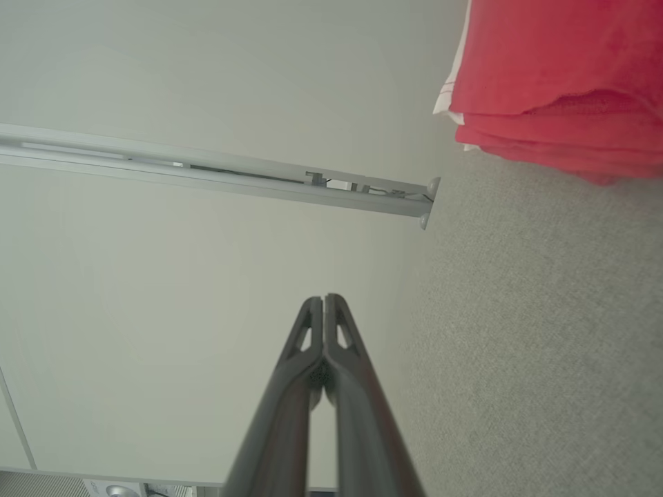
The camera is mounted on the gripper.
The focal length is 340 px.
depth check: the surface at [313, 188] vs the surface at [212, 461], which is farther the surface at [212, 461]
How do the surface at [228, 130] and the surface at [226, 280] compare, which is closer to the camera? the surface at [228, 130]
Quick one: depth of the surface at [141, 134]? 64.0 centimetres
